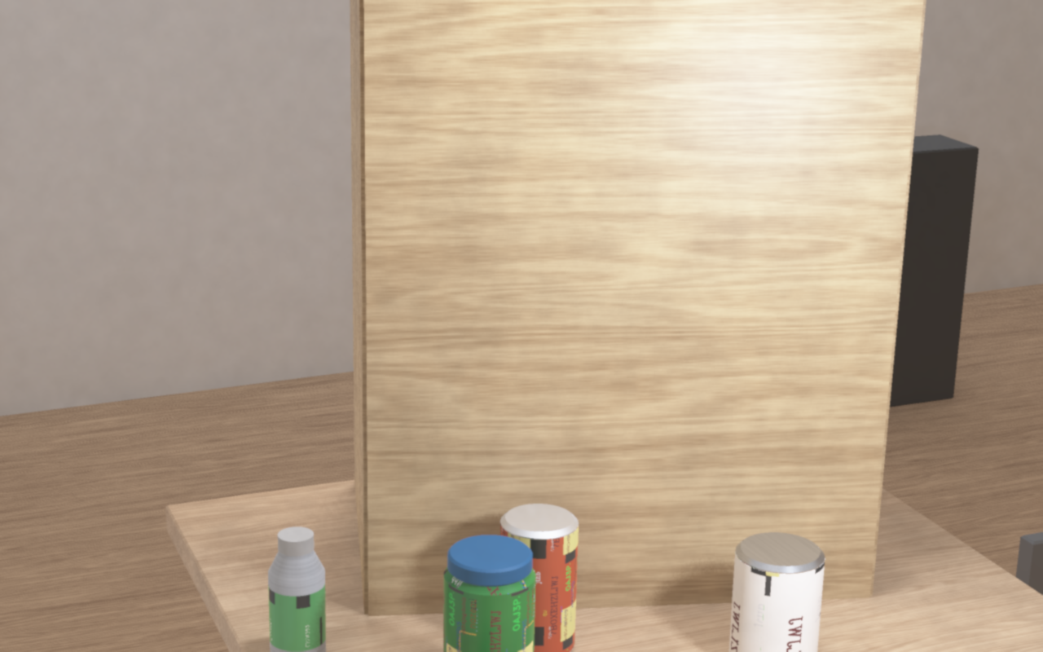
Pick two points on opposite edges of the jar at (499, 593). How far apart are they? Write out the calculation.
Real span ≈ 7.2 cm
Edge pixels: (443, 593), (534, 593)
Apparent span = 534 - 443 = 91 px
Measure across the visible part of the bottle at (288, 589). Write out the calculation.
Real span ≈ 4.7 cm
Edge pixels: (268, 589), (324, 589)
Apparent span = 324 - 268 = 56 px
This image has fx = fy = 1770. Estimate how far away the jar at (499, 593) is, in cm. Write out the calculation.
Depth = focal length × real span / apparent span = 1770 × 7.2 / 91 = 140.0 cm
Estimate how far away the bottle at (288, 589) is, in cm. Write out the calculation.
Depth = focal length × real span / apparent span = 1770 × 4.7 / 56 = 148.6 cm
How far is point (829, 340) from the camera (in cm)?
154.7
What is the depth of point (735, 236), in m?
1.507
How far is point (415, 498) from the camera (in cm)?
154.7
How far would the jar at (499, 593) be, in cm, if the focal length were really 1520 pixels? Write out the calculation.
Depth = focal length × real span / apparent span = 1520 × 7.2 / 91 = 120.3 cm
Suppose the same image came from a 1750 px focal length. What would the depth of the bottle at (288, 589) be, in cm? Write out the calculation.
Depth = focal length × real span / apparent span = 1750 × 4.7 / 56 = 146.9 cm
